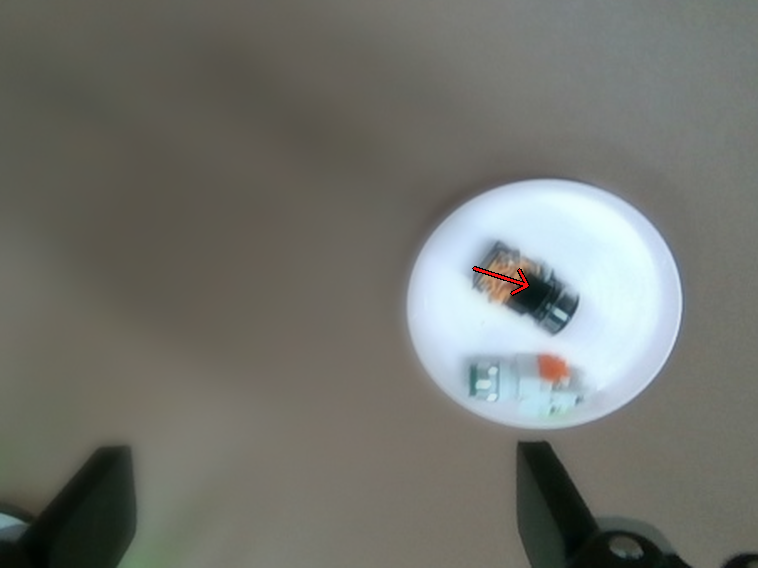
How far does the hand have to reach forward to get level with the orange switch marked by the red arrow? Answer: approximately 26.3 cm
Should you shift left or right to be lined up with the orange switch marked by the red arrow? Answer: right
